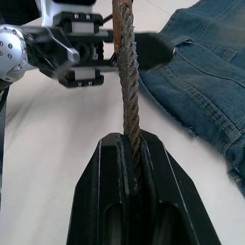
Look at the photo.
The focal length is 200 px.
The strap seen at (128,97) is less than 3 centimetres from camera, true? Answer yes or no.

No

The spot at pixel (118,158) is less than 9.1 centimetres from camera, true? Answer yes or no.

Yes

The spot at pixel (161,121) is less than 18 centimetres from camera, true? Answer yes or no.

No

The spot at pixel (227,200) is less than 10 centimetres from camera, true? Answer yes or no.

No

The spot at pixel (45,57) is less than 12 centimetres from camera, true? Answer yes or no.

No

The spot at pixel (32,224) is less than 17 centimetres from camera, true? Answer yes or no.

No

